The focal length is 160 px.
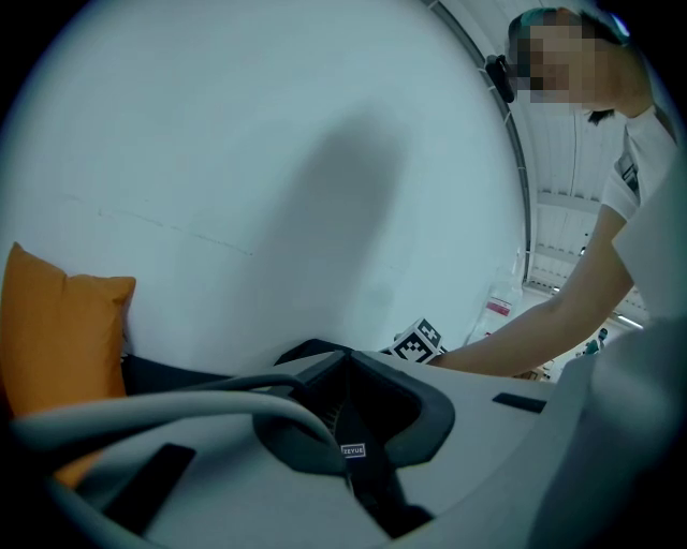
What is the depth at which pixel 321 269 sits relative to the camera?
0.34 metres

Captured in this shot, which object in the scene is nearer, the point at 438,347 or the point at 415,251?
the point at 438,347

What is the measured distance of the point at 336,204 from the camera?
12.60 inches

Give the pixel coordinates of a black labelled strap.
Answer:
(360, 466)

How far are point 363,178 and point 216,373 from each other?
22.06 inches

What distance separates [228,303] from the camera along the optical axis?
0.27 meters

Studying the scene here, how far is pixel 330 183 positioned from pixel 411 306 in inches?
18.25

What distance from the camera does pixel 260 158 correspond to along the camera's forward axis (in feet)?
0.74

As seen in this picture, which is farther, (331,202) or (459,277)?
(459,277)

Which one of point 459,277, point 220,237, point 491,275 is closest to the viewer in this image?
point 220,237

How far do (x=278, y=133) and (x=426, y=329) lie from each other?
1.508ft

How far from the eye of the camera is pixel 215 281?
0.24 m

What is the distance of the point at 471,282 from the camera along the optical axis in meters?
0.80

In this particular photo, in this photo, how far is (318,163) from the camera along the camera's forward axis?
0.28m

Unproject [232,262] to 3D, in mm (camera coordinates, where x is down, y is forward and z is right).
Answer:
(-18, 252, -199)

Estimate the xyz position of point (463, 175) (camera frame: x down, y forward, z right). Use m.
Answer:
(-0.403, 0.522, 0.489)

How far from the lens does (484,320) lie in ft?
3.33

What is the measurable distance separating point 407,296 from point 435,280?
0.16m
